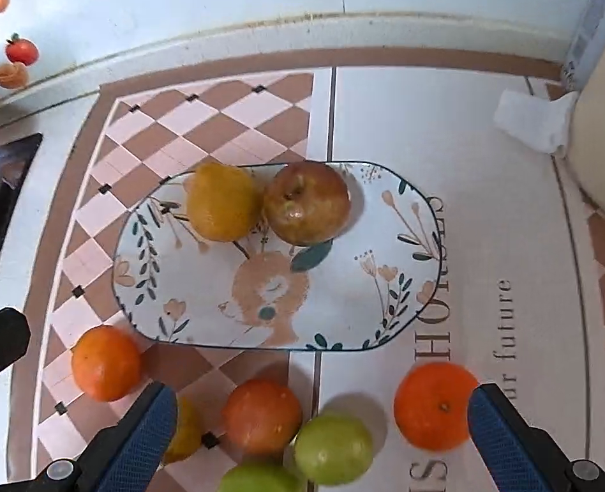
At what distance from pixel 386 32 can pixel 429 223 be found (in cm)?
25.2

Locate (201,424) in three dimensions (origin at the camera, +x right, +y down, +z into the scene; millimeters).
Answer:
(-82, 141, 285)

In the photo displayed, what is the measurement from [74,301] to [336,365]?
0.885 ft

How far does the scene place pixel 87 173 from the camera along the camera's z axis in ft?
1.373

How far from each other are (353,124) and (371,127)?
19mm

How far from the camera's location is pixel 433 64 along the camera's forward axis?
0.398m

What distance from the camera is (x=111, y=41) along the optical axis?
424 millimetres

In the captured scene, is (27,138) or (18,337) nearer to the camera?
(18,337)

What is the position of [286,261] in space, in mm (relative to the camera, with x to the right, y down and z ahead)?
(-13, 12, 321)

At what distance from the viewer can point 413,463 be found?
0.248 metres

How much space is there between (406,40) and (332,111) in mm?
137

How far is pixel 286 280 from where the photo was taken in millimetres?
314

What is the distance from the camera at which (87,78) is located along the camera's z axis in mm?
464

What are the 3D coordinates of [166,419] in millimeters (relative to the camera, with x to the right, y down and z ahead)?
(-41, 50, 103)

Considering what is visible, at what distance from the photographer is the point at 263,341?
0.921ft

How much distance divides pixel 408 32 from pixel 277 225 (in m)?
0.291

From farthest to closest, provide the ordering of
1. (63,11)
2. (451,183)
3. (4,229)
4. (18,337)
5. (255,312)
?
(4,229) > (63,11) > (451,183) > (255,312) > (18,337)

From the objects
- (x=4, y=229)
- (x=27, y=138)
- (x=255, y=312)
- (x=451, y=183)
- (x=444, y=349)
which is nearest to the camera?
(x=444, y=349)

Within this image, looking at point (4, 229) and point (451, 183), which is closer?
point (451, 183)

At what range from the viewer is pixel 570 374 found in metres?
0.250

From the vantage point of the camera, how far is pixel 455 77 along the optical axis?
0.386 meters

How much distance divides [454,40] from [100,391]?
0.505 metres

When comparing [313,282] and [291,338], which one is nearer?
[291,338]
